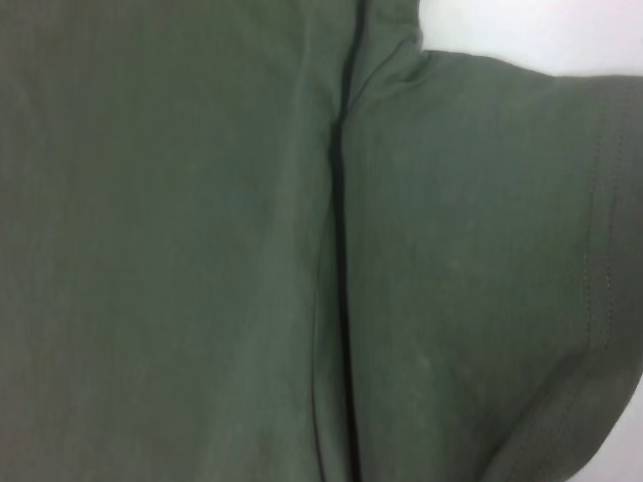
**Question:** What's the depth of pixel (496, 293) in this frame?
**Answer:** 197 millimetres.

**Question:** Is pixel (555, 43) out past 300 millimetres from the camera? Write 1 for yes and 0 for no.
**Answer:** 0

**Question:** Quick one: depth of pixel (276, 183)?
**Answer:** 229 millimetres.

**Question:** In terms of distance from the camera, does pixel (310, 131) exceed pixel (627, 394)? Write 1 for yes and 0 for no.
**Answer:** 1

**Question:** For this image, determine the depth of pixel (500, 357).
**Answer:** 194 millimetres.

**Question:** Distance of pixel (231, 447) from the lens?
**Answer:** 208 millimetres.

